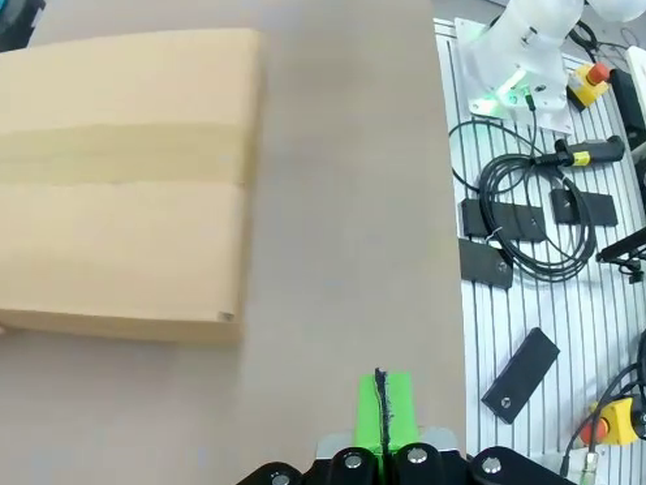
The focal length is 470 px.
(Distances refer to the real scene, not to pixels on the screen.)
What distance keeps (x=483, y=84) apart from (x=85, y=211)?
73.0 cm

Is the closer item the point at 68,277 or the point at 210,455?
the point at 68,277

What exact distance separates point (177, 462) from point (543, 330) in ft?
1.90

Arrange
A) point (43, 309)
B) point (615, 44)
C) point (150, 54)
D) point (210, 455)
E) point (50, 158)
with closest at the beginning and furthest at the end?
point (43, 309), point (50, 158), point (150, 54), point (210, 455), point (615, 44)

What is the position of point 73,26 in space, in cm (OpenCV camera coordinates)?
(-35.5, -30.9, 55.9)

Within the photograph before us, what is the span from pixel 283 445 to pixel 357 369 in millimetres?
112

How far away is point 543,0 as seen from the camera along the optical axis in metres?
0.61

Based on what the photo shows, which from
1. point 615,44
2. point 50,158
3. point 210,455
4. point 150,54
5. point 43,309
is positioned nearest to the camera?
point 43,309

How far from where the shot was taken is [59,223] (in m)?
0.31

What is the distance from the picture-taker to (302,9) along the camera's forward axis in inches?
24.61

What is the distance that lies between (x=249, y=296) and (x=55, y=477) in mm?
292

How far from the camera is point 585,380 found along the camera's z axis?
0.68 m

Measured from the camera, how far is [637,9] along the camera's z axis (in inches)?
19.55

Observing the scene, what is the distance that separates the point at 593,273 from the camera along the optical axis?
74.5 centimetres

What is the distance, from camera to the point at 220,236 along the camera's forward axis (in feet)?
1.03

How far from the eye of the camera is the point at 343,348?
49.0cm

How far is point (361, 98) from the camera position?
1.937 feet

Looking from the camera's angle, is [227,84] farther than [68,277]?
Yes

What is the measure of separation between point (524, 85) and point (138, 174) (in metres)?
0.70

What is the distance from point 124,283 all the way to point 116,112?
0.14 meters

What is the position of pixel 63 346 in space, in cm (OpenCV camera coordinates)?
(-27.5, 10.6, 43.8)

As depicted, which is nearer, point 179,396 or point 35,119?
point 35,119

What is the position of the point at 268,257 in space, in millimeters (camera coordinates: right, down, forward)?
(-58, 16, 506)
